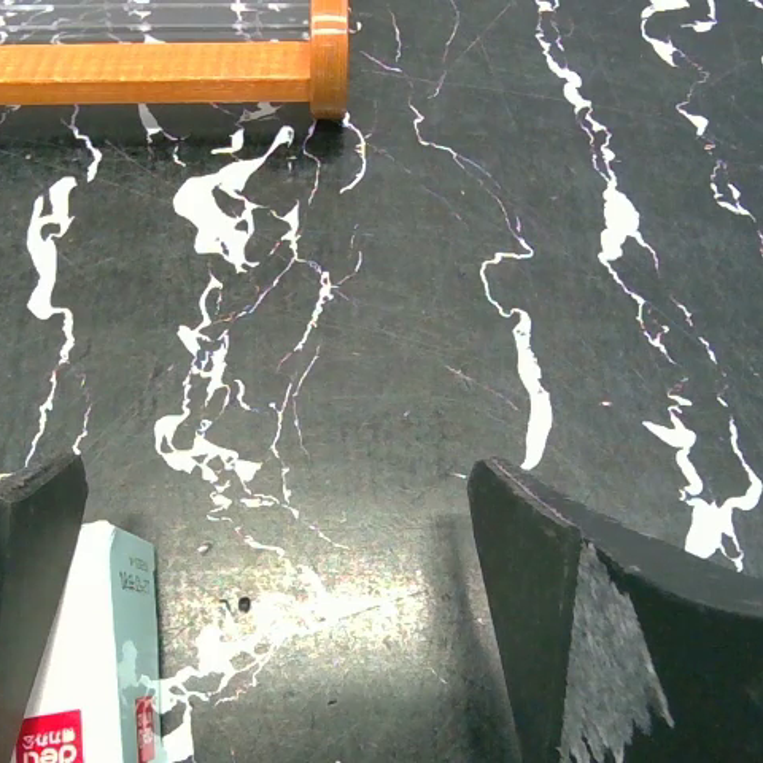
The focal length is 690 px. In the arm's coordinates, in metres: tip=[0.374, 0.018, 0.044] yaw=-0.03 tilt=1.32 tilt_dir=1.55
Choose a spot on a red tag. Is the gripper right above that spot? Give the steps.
Red tag: pixel (53, 732)
Going straight down, the gripper lands at: (282, 512)
Gap right in the picture: about -0.041 m
Gap up in the picture: about -0.051 m
Picture right, in the arm's axes = (cos(yaw), sin(yaw)) = (cos(-0.03), sin(-0.03)) = (1.000, -0.030)
Picture up, in the arm's axes = (-sin(yaw), cos(yaw)) = (0.030, 1.000)
Move = gap right * picture right + gap up * picture up = -0.041 * (1.000, -0.030) + (-0.051) * (0.030, 1.000) = (-0.043, -0.050) m
New position = tip + move = (0.374, 0.018) + (-0.043, -0.050) = (0.331, -0.032) m
Distance to move = sqrt((-0.043)^2 + (-0.050)^2) = 0.066 m
Lined up (within 0.02 m)? 0.066 >= 0.02, so no
